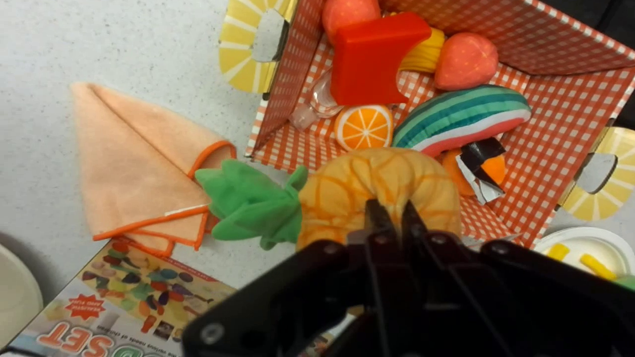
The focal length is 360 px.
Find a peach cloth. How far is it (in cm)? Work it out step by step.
Position in the image: (134, 163)
Edges: (117, 234), (158, 106)
Size in the image = sqrt((158 - 117)**2 + (234 - 106)**2) = 134 px
Actual size ~ 13.0 cm
Distance from the camera = focal length * actual size / size in the image = 360 * 13.0 / 134 = 34.9 cm
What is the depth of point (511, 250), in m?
0.119
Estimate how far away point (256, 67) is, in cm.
24.8
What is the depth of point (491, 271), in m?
0.102
